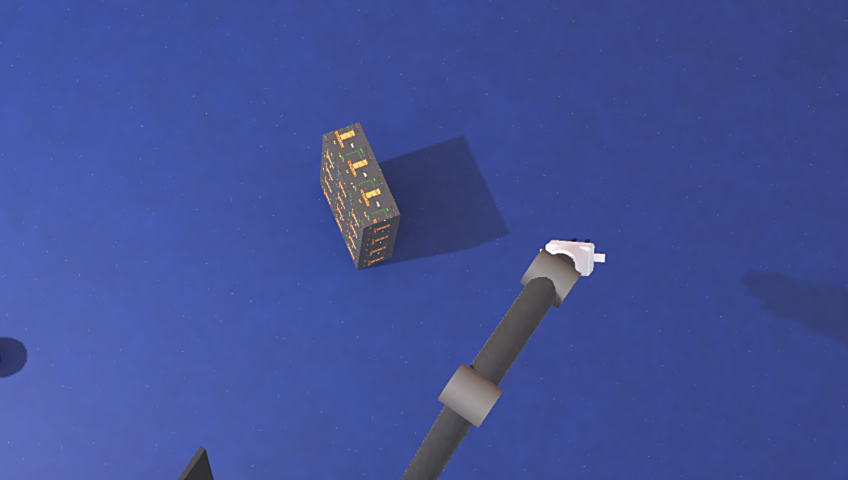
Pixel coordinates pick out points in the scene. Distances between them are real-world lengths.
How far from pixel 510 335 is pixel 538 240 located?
2.054 ft

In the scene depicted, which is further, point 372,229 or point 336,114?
point 336,114

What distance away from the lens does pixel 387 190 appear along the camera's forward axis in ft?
7.122

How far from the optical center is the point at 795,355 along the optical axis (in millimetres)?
2358

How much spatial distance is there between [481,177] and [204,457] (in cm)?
81.1

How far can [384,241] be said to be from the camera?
2.253 meters

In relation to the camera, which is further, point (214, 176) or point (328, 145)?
point (214, 176)

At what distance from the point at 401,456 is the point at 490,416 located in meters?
0.158

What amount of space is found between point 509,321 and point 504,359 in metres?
0.057

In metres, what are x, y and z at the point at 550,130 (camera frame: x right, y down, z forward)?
(0.219, -0.189, 2.455)

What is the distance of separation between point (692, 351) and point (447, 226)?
0.455 metres

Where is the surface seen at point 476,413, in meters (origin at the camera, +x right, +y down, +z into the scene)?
(0.063, 0.209, 1.713)

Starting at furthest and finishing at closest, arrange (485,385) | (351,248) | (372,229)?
(351,248)
(372,229)
(485,385)

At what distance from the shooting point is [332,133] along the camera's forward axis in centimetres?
219.4

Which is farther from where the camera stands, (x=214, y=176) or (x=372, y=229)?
(x=214, y=176)

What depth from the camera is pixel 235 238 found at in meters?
2.337

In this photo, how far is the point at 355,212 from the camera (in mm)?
2164

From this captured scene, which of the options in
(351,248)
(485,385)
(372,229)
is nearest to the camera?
(485,385)

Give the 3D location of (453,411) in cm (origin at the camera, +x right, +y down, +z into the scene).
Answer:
(3.6, 21.1, 174.5)

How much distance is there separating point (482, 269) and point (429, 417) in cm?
26.7

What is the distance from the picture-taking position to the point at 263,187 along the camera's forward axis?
2.371 meters

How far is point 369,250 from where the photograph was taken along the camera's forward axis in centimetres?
226.4

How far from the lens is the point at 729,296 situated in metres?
2.383
